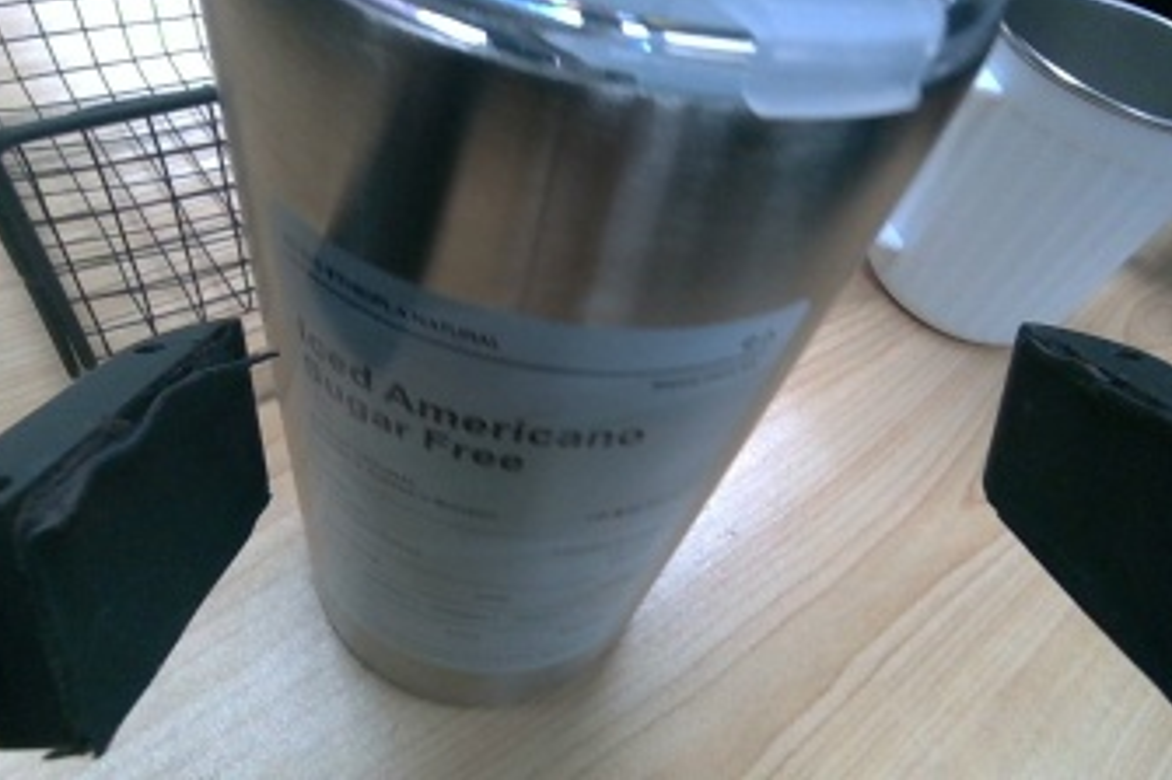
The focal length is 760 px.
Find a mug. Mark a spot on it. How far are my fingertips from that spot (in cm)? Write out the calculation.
Where the fingertips would meet: pixel (645, 374), depth ≈ 11.2 cm
Mug: pixel (1058, 187), depth ≈ 23.4 cm
Ahead = object depth - fingertip depth = 23.4 - 11.2 = 12.2 cm
Right of the fingertips ≈ 13.9 cm
Down from the fingertips ≈ -5.6 cm
Distance = sqrt(ahead^2 + right^2 + down^2) = sqrt(12.2^2 + 13.9^2 + (-5.6)^2) = 19.3 cm
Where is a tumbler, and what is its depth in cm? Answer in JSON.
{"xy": [537, 292], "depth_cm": 7.2}
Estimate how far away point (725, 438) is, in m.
0.10
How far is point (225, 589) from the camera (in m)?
0.18
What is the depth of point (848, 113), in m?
0.06
